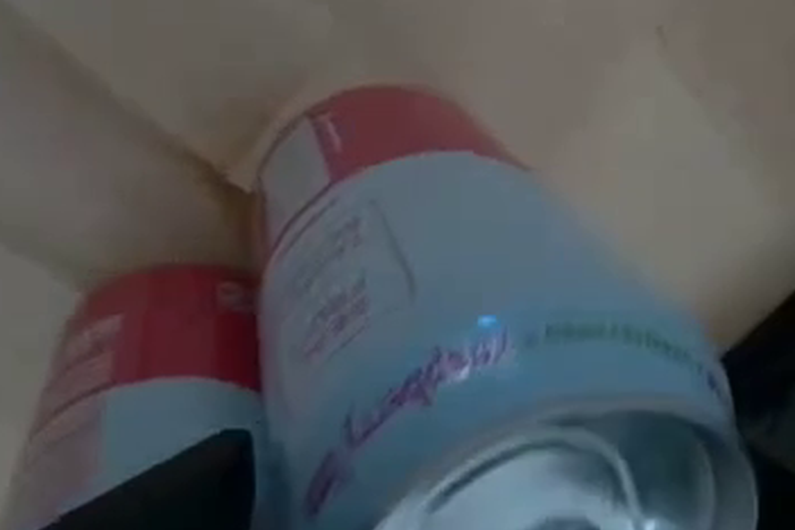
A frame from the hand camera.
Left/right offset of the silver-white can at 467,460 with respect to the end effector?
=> Left: 4 mm.
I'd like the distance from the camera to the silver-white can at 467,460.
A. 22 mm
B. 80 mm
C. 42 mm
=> B
